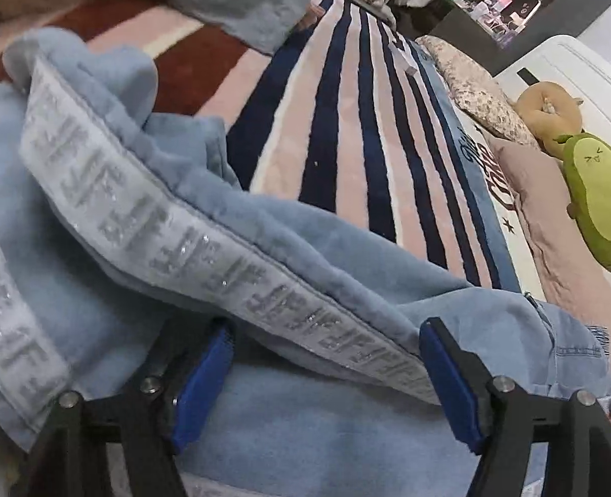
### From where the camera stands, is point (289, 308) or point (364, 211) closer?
Point (289, 308).

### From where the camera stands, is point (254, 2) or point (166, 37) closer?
Point (166, 37).

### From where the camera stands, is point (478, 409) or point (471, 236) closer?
Point (478, 409).

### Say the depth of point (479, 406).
Approximately 6.4 centimetres.

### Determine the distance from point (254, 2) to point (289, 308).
Approximately 41.8 centimetres.

